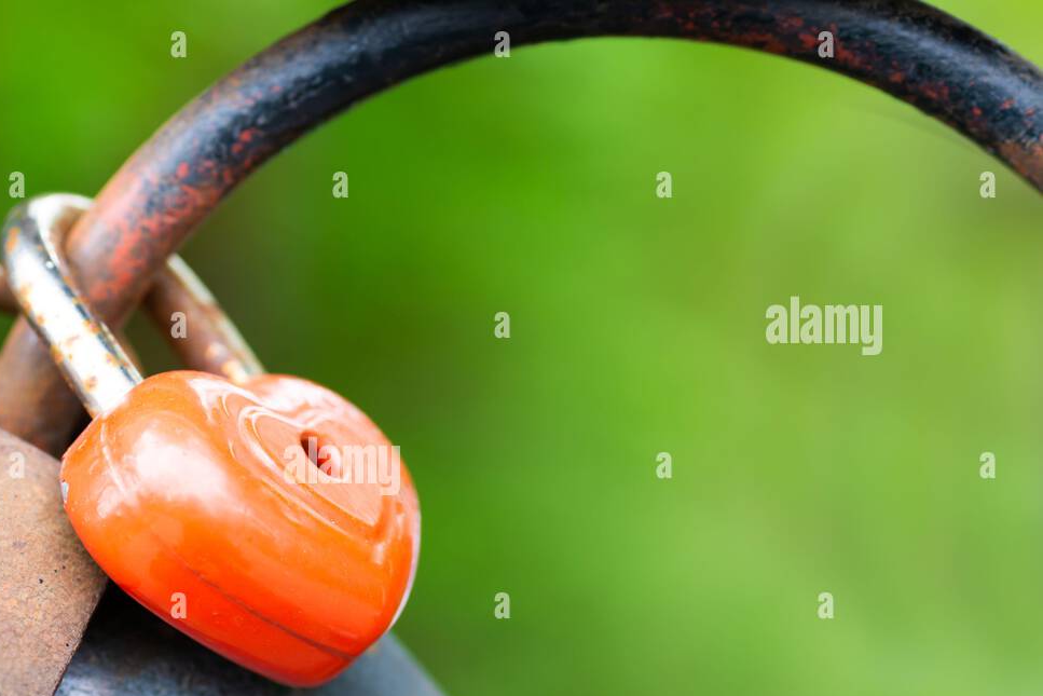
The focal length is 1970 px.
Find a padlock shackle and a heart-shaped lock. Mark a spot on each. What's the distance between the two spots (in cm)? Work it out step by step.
Padlock shackle: pixel (63, 300), depth: about 25.3 cm
Heart-shaped lock: pixel (221, 486), depth: about 23.6 cm
Difference across the image: about 3.2 cm
Depth difference = 25.3 - 23.6 = 1.7 cm
Total distance = sqrt(difference across the image^2 + depth difference^2) = sqrt(3.2^2 + 1.7^2) = 3.6 cm
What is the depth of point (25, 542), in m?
0.25
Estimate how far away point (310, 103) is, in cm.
24.7
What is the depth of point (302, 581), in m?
0.24
